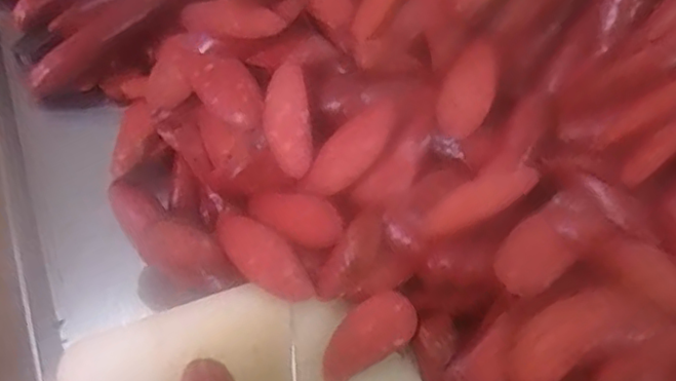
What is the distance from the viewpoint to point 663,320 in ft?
1.212

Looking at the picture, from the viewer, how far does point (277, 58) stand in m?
0.528

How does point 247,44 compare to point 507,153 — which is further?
point 247,44

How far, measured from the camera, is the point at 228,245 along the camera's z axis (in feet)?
1.560

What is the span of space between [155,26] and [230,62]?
0.155m

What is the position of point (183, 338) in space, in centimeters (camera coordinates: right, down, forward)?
(-10.2, 9.8, 43.4)

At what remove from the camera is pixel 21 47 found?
2.114 feet

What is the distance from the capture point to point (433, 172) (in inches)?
17.79

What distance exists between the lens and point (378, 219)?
0.446 meters

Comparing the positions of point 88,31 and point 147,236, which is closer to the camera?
point 147,236

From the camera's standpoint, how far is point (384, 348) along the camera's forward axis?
0.426 metres

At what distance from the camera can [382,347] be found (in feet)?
1.399

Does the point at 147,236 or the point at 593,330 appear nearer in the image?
the point at 593,330

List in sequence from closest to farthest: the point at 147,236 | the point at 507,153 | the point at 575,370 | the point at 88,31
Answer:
the point at 575,370 → the point at 507,153 → the point at 147,236 → the point at 88,31

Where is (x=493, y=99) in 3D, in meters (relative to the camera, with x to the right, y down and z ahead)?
(0.107, -0.062, 0.444)

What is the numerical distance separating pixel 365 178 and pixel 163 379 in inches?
7.45

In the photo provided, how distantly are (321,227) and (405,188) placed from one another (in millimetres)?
66

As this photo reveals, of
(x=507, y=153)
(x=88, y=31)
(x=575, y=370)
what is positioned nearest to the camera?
(x=575, y=370)

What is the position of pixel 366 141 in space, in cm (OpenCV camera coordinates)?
(2.1, -3.5, 46.7)

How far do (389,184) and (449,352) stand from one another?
121mm

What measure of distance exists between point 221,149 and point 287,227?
0.092 metres

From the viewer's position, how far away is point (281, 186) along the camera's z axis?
1.598ft

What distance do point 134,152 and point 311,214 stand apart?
179mm
